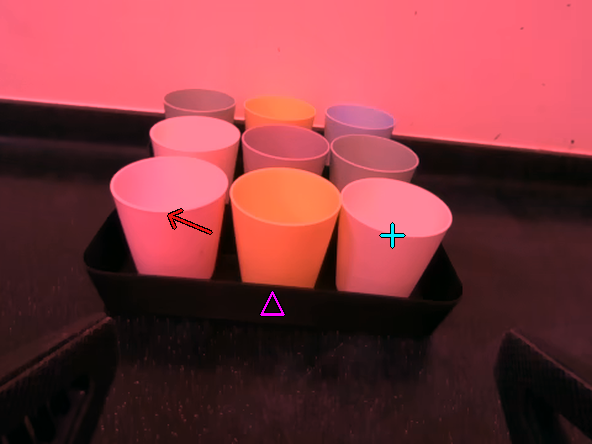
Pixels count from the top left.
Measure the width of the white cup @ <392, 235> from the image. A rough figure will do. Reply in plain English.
About 65 mm across.
